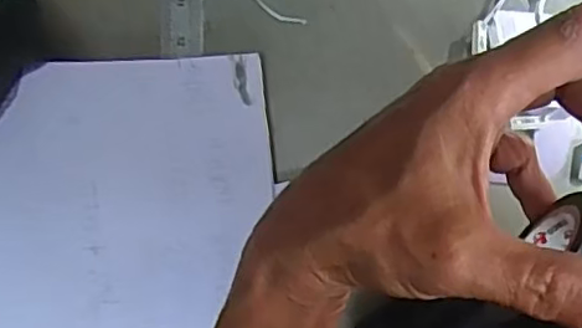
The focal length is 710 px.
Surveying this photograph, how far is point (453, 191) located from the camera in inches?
8.99

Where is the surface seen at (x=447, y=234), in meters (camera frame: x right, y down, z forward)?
(0.050, 0.022, 0.222)

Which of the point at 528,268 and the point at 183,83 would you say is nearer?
the point at 528,268

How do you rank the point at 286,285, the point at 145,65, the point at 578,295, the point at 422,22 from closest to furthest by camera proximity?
the point at 578,295 < the point at 286,285 < the point at 422,22 < the point at 145,65

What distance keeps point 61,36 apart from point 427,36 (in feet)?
0.80

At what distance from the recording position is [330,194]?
247 mm

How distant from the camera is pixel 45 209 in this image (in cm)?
52.2

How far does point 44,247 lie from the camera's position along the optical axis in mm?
527

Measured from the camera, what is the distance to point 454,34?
442mm

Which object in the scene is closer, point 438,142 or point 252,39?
point 438,142

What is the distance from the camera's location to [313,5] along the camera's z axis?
46.6 cm

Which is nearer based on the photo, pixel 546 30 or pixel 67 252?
pixel 546 30

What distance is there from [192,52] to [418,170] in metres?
0.29

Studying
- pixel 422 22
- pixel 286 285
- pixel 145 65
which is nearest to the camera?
pixel 286 285

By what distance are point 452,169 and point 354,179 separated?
3.4cm

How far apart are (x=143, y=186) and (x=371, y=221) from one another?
302 millimetres

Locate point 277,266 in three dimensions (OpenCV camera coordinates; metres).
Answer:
(-0.004, 0.036, 0.252)

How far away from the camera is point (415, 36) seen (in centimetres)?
45.1

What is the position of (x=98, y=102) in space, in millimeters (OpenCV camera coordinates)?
(-123, -41, 503)

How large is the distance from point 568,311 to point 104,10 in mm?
383

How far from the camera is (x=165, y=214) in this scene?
1.653 ft

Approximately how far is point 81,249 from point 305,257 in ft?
1.02

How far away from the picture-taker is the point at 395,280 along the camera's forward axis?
0.23 metres
